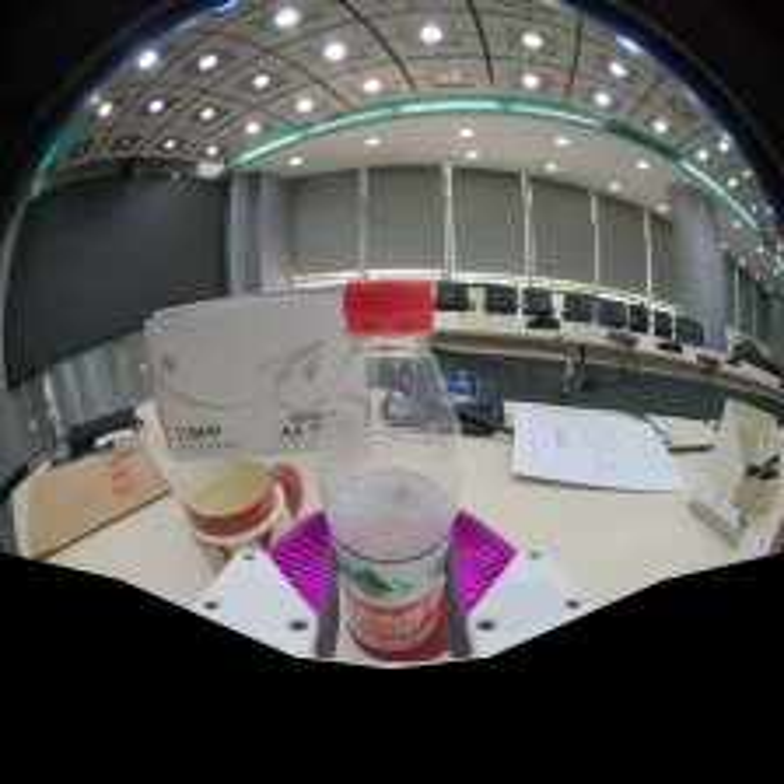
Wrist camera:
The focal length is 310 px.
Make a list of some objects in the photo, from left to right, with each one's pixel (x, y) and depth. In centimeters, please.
white paper box: [232, 376], 36.0 cm
red and white mug: [232, 505], 19.1 cm
black office chair: [449, 295], 449.9 cm
black desk phone: [470, 393], 52.2 cm
black office chair: [498, 299], 437.8 cm
black office chair: [537, 302], 443.6 cm
white paper sheet: [551, 442], 40.8 cm
black office chair: [575, 306], 413.8 cm
black office chair: [614, 313], 407.2 cm
black office chair: [638, 316], 415.2 cm

